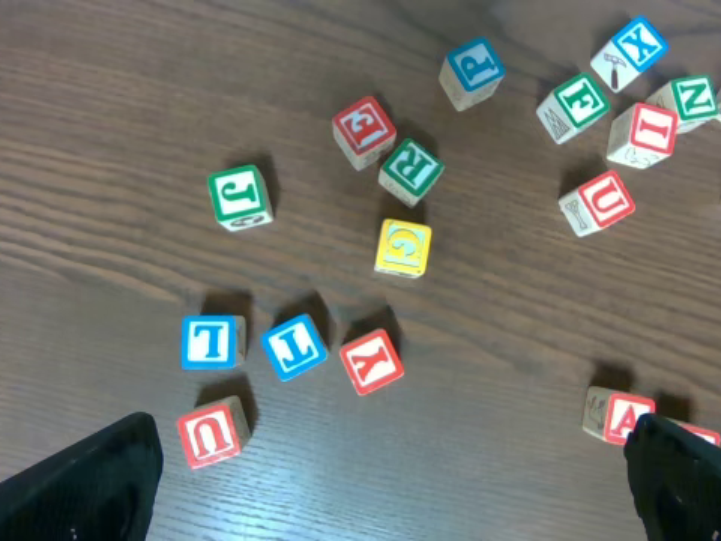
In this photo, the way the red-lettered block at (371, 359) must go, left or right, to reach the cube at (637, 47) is right.
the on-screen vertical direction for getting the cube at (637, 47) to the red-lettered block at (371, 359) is down
